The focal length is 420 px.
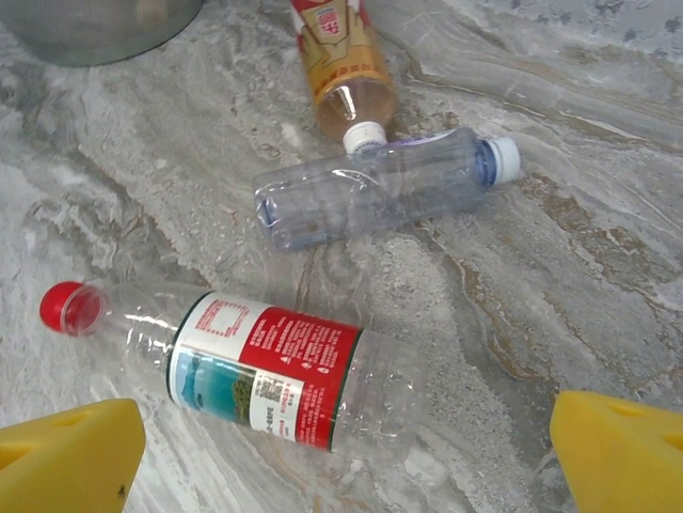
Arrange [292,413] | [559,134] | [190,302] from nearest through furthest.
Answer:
[292,413] < [190,302] < [559,134]

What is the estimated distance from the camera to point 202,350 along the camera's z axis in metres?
0.209

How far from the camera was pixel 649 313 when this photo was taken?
26.4 centimetres

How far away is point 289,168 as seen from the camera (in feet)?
0.913

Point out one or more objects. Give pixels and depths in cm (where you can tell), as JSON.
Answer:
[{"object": "red-labelled bottle", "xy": [267, 375], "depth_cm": 20.2}, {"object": "orange-labelled bottle", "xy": [339, 58], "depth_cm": 30.8}, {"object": "clear blue-capped bottle", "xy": [374, 191]}]

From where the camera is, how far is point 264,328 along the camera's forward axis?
215mm

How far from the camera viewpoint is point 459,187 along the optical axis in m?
0.278

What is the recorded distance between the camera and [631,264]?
28.1cm

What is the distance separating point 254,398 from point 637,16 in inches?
18.62

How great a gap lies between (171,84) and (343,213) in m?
0.251

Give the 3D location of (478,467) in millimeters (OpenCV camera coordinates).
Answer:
(75, 116, 228)

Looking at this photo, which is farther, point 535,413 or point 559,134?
point 559,134

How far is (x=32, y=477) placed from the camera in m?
0.063

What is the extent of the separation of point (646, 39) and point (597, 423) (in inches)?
18.45

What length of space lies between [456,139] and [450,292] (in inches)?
4.01

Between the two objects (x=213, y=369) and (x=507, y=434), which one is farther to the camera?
(x=507, y=434)

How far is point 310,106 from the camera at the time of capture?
1.237ft

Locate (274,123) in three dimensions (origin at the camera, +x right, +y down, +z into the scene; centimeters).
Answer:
(-6.1, -11.9, 37.0)
